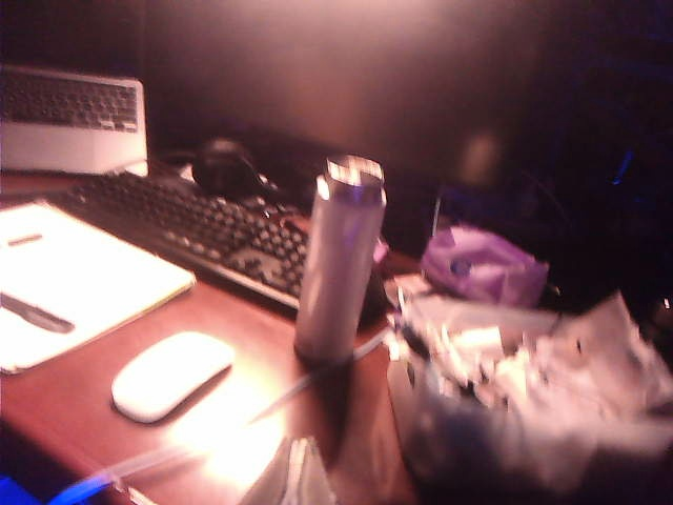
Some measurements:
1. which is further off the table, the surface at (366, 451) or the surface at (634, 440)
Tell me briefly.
The surface at (634, 440) is higher.
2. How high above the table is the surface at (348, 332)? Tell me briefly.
Its height is 1.3 inches.
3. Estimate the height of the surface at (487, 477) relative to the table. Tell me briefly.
Its height is 0.6 inches.
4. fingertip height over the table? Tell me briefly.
The drop is 9.6 inches.
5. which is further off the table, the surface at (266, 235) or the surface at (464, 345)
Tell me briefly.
The surface at (464, 345) is higher.
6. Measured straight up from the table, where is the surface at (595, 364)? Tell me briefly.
It's 3.3 inches up.
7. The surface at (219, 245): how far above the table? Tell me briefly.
Its height is 1.0 inches.
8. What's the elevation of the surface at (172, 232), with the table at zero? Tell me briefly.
Its height is 0.8 inches.
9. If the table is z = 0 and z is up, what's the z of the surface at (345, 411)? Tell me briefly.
Its height is 0.0 inches.
